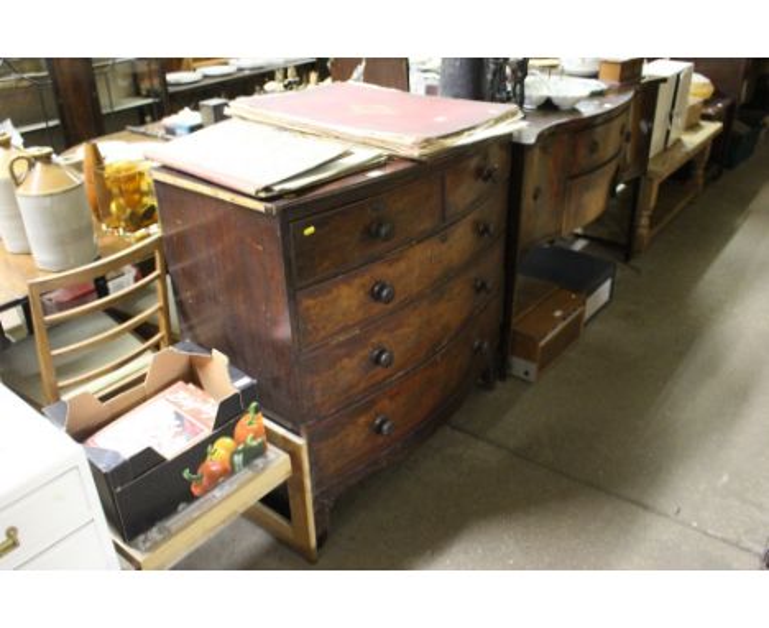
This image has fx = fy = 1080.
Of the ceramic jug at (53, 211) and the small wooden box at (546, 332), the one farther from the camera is the small wooden box.
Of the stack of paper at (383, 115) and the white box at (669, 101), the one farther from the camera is the white box.
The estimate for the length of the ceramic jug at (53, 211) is 1.1 ft.
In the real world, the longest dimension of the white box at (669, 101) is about 1.3 ft.
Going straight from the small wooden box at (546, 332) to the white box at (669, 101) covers 4.7 ft.
